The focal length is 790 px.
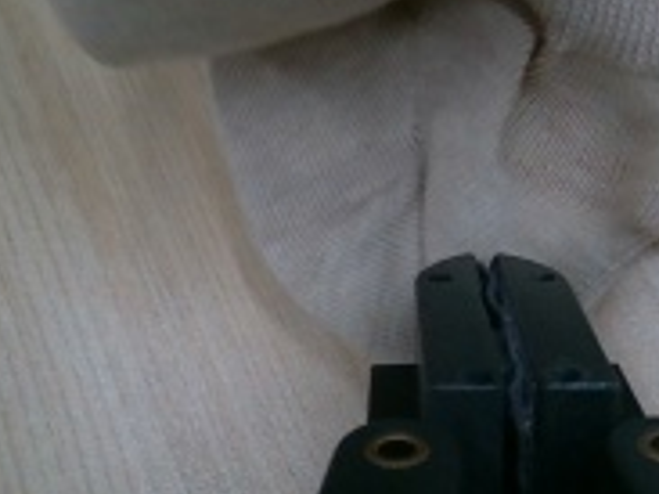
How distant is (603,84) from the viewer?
0.100m

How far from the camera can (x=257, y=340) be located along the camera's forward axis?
117 millimetres

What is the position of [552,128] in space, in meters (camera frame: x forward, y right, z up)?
(0.102, 0.030, 0.016)

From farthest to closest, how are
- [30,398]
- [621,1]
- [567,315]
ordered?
1. [30,398]
2. [621,1]
3. [567,315]

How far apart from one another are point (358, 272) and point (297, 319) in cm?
1.7

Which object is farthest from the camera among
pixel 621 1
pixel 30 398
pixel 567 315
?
pixel 30 398

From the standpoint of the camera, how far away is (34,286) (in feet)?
0.413

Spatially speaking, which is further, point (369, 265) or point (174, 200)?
point (174, 200)

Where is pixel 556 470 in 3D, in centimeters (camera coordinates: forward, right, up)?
(6.0, 1.8, -1.8)

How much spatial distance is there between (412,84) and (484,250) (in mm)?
25

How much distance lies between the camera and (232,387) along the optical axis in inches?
4.53

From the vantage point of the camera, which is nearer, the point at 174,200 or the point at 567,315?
the point at 567,315

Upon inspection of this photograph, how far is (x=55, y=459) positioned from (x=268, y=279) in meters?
0.040

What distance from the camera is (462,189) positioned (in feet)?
0.332

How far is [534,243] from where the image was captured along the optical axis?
0.327 feet

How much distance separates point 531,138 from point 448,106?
0.039 ft

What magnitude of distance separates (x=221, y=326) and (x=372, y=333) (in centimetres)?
2.7

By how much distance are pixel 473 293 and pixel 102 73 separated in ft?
0.280

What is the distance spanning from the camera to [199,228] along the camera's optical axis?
12.4 centimetres

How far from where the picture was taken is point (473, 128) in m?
0.102

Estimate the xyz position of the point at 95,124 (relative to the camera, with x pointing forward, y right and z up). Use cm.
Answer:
(13.4, -3.8, 2.0)

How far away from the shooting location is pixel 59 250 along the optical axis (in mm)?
127
